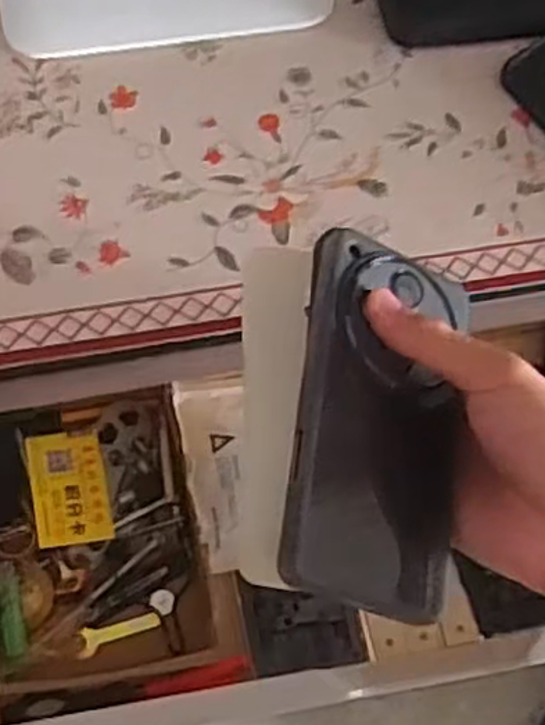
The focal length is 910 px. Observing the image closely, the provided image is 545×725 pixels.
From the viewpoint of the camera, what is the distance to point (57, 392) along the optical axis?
485 millimetres

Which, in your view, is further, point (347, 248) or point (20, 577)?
point (20, 577)

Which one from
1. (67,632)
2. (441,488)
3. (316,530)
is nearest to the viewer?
(316,530)

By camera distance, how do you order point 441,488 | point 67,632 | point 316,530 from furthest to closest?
point 67,632
point 441,488
point 316,530

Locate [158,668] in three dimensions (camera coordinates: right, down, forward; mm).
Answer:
(-81, 219, 635)

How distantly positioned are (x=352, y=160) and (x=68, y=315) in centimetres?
18.9

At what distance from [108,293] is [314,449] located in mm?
175

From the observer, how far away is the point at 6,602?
2.035 ft

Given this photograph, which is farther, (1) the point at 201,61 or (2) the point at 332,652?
(2) the point at 332,652

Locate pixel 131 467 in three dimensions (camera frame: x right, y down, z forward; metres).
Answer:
(-0.107, 0.080, 0.678)

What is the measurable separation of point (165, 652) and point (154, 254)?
30.3cm

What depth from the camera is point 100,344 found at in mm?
479

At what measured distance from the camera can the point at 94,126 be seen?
0.53 metres

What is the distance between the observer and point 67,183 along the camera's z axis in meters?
0.51

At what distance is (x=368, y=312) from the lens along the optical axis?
397mm

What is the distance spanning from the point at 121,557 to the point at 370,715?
0.999 feet

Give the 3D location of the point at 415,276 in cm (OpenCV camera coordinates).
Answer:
(6.4, -3.8, 42.7)

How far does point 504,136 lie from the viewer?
56.1 cm

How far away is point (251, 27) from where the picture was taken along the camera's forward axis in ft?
1.88

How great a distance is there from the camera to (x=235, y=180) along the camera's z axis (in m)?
0.53

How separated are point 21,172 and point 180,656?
0.35 meters

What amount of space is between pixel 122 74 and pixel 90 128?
4.3 cm
